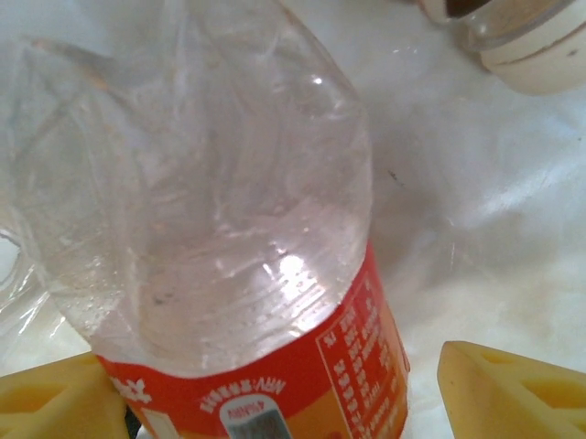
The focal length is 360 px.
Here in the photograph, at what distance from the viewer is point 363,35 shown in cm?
9.0

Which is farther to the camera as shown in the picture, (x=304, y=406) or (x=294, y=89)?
(x=294, y=89)

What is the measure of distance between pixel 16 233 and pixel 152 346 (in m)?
0.068

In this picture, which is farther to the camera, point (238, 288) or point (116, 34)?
point (116, 34)

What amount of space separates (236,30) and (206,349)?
0.244 ft

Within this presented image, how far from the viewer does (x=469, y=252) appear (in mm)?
109

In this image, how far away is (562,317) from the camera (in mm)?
118

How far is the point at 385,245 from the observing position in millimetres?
108

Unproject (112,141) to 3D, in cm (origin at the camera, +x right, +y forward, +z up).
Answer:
(-4.7, 9.2, 2.1)

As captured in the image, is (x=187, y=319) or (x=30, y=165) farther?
(x=30, y=165)

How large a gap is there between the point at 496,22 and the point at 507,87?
0.018 metres

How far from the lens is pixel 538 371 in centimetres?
7.2

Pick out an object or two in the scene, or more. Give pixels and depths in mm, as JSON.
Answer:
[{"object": "red-orange label", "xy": [302, 380], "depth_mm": 64}]

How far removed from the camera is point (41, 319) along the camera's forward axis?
4.34 inches

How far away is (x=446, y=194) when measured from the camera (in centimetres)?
10.4

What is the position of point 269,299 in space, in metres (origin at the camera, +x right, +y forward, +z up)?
(-0.004, 0.065, -0.014)

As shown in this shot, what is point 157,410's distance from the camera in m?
0.066

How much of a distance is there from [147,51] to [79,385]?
0.253 ft
